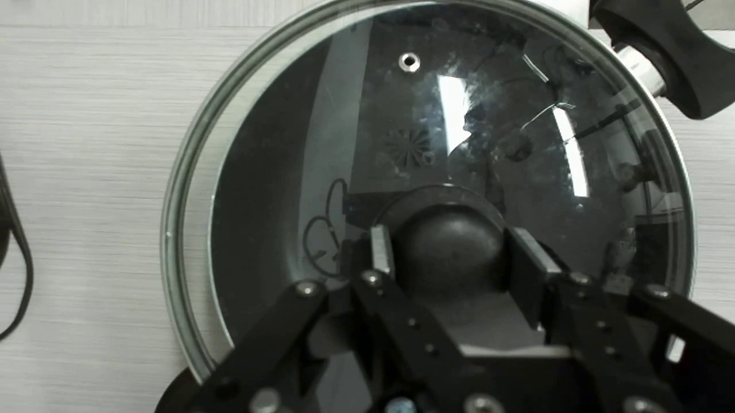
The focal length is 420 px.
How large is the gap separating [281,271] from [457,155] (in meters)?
0.104

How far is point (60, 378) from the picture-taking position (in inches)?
13.59

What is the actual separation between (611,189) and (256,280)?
0.181 meters

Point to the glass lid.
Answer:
[425, 132]

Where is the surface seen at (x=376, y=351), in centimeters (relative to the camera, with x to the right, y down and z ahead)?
(0.2, 3.7, 10.7)

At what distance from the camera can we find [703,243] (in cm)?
31.0

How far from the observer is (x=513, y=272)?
15.8 cm

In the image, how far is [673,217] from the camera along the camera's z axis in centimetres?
20.6

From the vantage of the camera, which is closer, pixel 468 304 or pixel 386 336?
pixel 386 336

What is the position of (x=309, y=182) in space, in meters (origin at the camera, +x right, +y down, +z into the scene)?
(-0.029, -0.013, 0.209)

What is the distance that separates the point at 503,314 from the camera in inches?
6.42

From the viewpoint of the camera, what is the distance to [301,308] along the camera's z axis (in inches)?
4.31

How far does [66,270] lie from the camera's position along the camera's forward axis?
341mm

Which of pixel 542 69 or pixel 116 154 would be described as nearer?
pixel 542 69

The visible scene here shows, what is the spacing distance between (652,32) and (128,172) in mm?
361

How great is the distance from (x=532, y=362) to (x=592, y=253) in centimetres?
13.4

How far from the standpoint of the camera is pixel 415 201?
17.0cm

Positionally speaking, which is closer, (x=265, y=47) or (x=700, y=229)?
(x=265, y=47)
